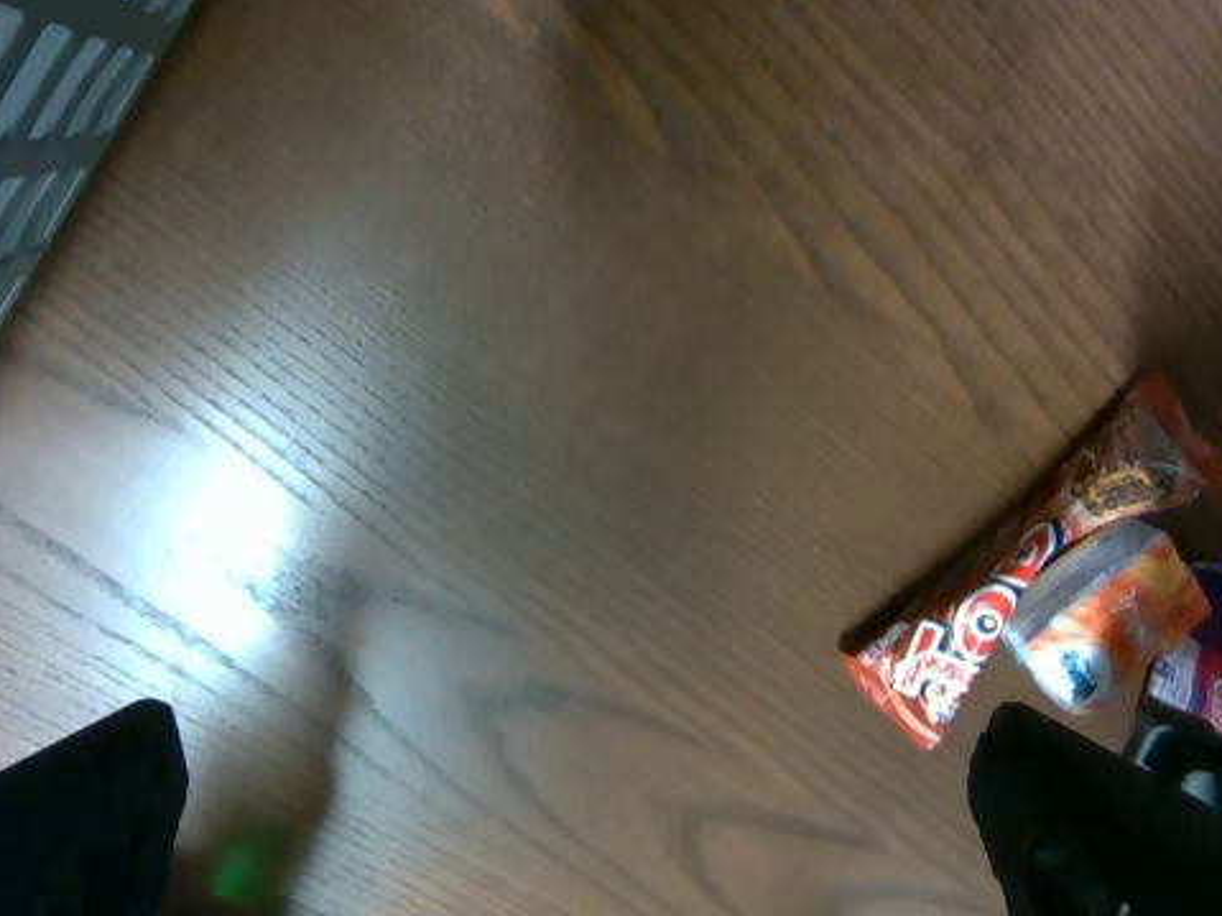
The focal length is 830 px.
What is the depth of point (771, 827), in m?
0.390
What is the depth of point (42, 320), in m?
0.281
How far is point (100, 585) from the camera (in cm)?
31.2
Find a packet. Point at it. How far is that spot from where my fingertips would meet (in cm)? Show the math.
Where the fingertips would meet: at (566, 751), depth ≈ 9.5 cm
Packet: at (1139, 465), depth ≈ 32.1 cm
Forward = object depth - fingertip depth = 32.1 - 9.5 = 22.6 cm
Right of the fingertips ≈ 22.2 cm
Down from the fingertips ≈ -3.1 cm
Total distance = sqrt(forward^2 + right^2 + down^2) = sqrt(22.6^2 + 22.2^2 + (-3.1)^2) = 31.8 cm
